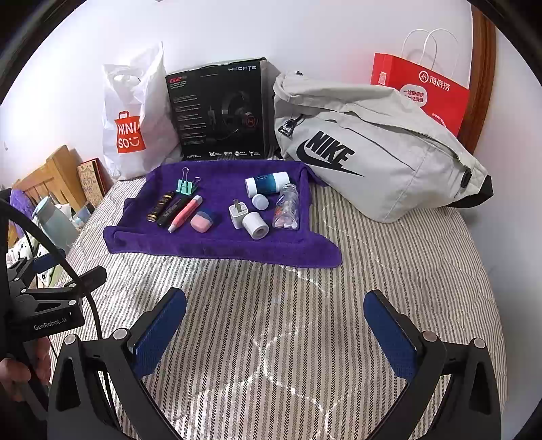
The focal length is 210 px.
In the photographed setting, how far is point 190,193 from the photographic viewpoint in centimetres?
38.4

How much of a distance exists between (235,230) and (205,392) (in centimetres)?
24.0

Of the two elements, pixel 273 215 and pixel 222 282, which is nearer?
pixel 222 282

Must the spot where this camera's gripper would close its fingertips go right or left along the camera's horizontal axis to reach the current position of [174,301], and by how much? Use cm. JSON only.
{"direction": "left", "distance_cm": 5.3}

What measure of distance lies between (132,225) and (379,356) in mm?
444

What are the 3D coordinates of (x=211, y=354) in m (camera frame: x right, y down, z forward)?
(-0.075, 0.147, 0.207)

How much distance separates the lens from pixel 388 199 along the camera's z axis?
288mm

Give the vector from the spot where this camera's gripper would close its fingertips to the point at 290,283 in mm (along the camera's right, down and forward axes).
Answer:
(19, 34, 140)

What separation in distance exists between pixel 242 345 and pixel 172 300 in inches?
6.27

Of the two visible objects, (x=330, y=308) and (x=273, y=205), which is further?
(x=273, y=205)

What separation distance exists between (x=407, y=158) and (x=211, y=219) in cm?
31.2

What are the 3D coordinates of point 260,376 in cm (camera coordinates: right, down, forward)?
(-1.7, 16.3, 19.0)

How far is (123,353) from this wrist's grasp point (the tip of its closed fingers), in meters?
0.10

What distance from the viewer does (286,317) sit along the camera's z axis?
239mm

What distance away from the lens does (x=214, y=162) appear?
40.7 cm

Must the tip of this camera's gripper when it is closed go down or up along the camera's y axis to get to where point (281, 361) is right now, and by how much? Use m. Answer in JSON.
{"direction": "down", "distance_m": 0.111}

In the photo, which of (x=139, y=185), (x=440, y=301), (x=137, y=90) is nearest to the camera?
(x=440, y=301)

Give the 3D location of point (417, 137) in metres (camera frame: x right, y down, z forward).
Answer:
(0.198, -0.129, 0.219)

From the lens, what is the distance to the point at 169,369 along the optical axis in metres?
0.19

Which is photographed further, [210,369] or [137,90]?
[137,90]

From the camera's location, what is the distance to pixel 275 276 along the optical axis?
0.904 feet

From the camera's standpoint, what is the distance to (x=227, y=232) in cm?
32.6

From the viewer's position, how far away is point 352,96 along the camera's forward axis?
0.946ft

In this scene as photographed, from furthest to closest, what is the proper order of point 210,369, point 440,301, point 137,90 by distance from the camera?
point 137,90 > point 440,301 > point 210,369

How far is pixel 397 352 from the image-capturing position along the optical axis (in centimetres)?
6.6

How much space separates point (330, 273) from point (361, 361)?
0.415ft

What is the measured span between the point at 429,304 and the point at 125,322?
44.3cm
